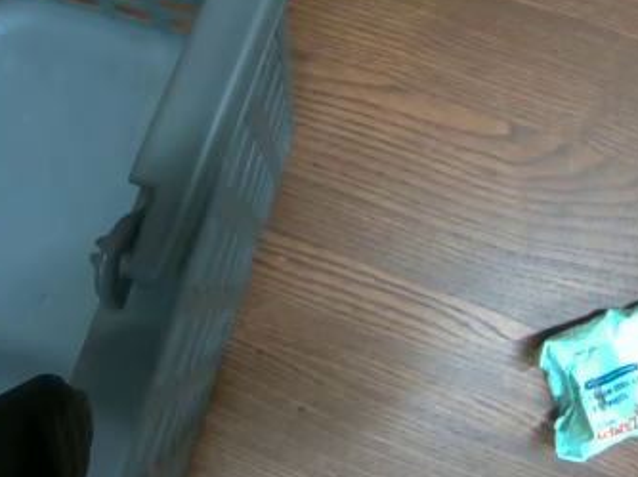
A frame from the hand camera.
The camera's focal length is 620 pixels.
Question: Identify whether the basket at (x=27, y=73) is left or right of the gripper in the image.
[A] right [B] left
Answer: [B]

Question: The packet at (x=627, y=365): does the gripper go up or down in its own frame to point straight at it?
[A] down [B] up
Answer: [A]

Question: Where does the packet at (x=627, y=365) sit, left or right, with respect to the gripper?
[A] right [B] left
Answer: [A]

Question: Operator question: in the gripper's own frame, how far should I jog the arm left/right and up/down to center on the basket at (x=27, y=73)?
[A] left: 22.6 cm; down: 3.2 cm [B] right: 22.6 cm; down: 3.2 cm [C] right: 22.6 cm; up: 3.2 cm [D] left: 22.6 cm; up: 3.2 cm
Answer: [A]

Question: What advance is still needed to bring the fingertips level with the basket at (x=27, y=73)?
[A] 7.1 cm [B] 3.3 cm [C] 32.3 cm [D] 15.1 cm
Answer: [C]

